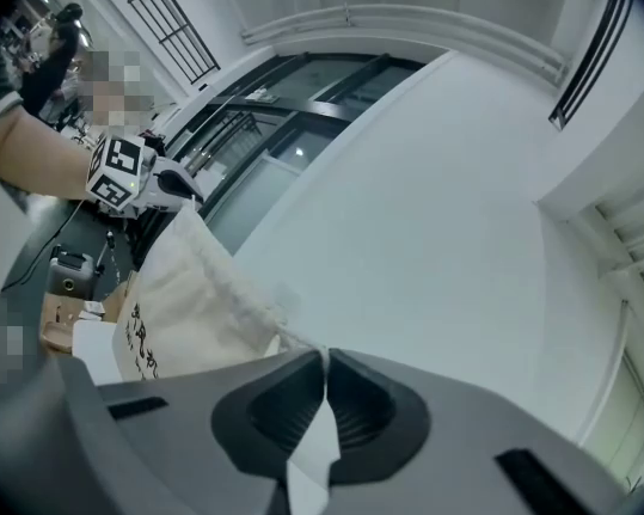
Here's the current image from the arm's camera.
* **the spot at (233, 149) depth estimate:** 183.6 cm.
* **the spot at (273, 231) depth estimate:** 89.0 cm.
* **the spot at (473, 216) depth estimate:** 66.2 cm.
